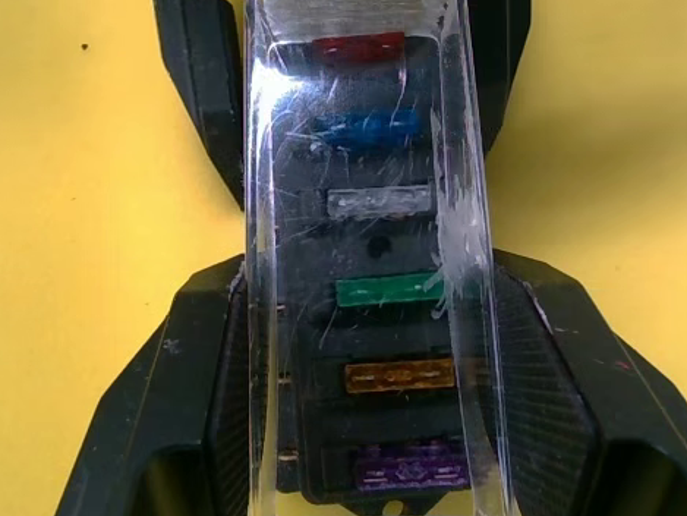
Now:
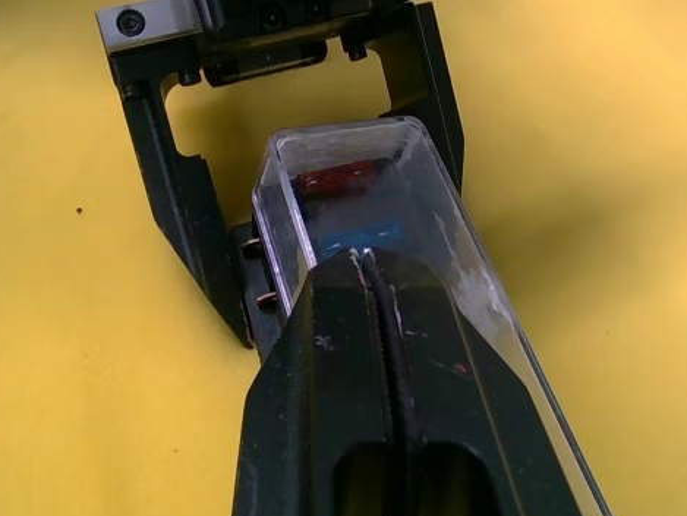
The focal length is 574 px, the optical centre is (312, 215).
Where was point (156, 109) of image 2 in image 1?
out of view
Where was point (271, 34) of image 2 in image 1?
out of view
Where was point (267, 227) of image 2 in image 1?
moved
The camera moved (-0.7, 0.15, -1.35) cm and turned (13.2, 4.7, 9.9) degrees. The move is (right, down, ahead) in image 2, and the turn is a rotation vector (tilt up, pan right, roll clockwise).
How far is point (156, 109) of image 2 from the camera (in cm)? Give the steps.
Match in image 1: out of view, so can't triangulate
Estimated depth ≈ 13.4 cm
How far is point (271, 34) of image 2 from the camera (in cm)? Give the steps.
Match in image 1: out of view, so can't triangulate
Estimated depth ≈ 12.6 cm
